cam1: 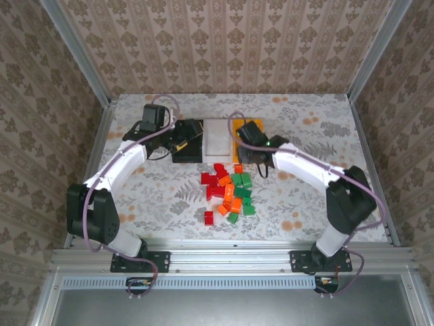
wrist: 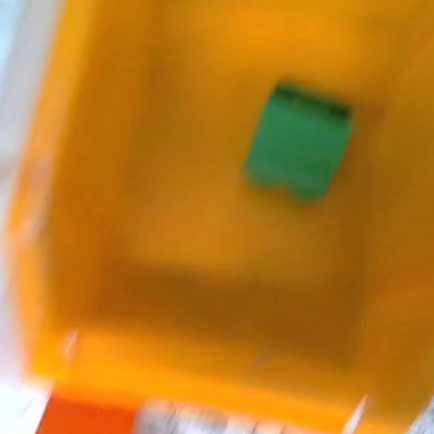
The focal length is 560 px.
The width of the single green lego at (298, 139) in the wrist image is 1.3 inches.
